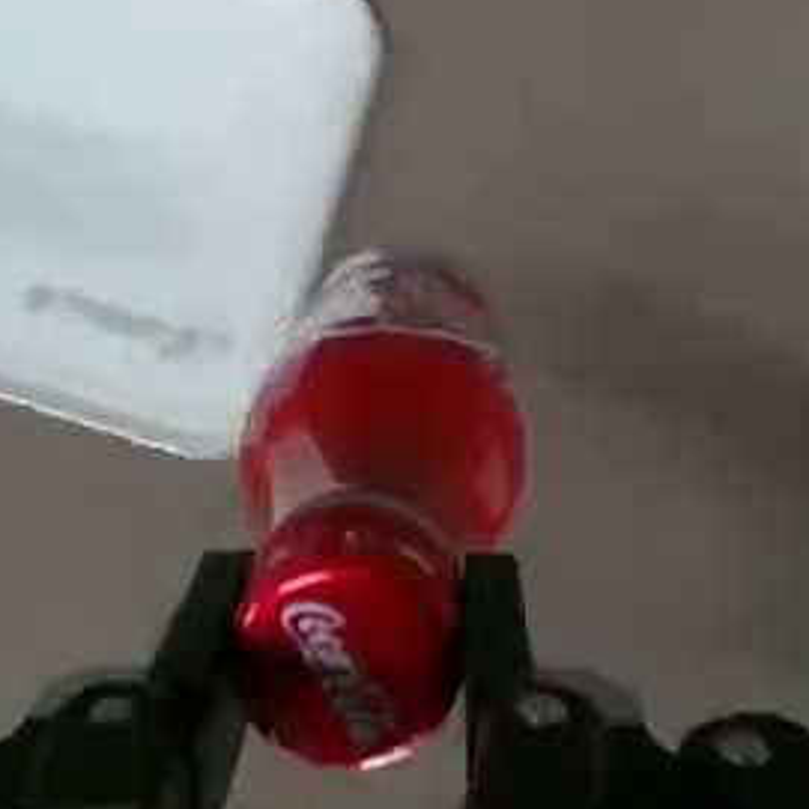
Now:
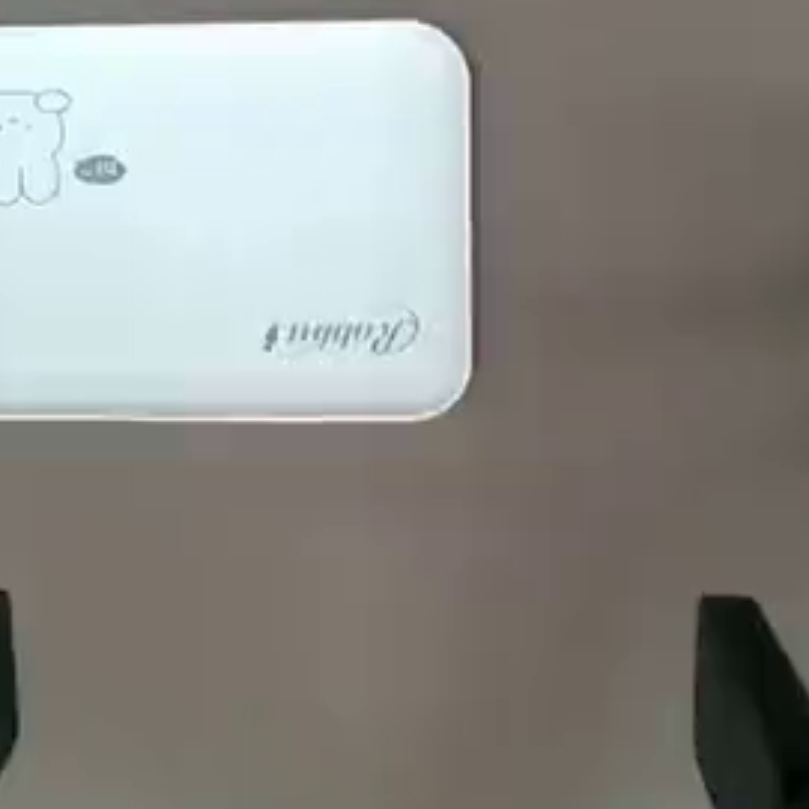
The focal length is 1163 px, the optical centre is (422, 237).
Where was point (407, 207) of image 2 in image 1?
[251, 195]
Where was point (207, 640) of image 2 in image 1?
out of view
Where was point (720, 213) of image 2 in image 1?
[625, 325]
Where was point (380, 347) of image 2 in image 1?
[168, 353]
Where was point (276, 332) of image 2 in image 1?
[42, 296]
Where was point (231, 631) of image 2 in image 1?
out of view
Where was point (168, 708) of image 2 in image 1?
out of view
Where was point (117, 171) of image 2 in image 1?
out of view
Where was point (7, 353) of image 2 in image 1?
out of view
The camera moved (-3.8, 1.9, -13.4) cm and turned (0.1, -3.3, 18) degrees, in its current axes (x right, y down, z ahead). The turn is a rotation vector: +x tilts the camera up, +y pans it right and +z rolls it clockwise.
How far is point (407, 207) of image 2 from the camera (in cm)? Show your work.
Same point in image 1: (251, 195)
Lens distortion: small
With the camera's turn undone = (251, 195) rotated by (-0.1, 3.3, -18) degrees = (314, 241)
Disparity in x = 314 - 407 = -93 px
Pixels from centre = 314 - 422 = -108 px
Depth = (focal length · move right - pixels from centre · move ahead) / disparity = (1163 · (-3.8) - (-108) · (-13.4)) / (-93) = (-4419.4 - 1447.2) / (-93) = -5866.6 / (-93) = 63.1 cm
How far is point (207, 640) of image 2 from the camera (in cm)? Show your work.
Same point in image 1: out of view, so can't triangulate
Estimated depth ≈ 69.3 cm
